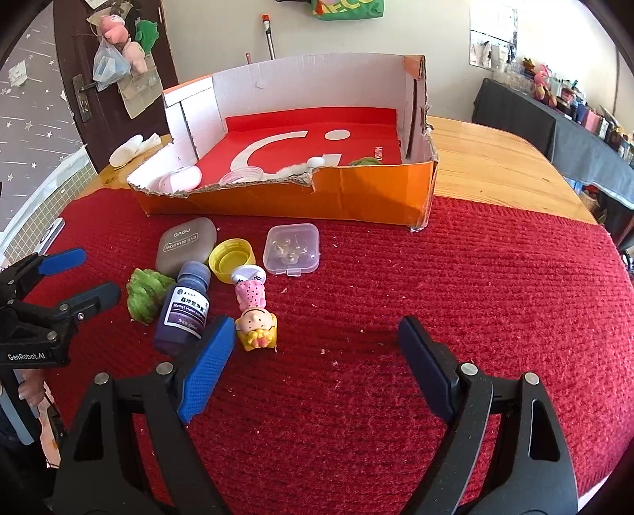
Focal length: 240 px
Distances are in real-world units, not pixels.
- Between the spot at pixel <312, 92> and the spot at pixel <432, 365>, how far is it? Round it.
- 0.33 m.
- between the spot at pixel <195, 254> and the spot at pixel <480, 307> which is further from camera
- The spot at pixel <195, 254>.
- Find the depth of the spot at pixel <312, 92>. Round it.
- 0.28 m.
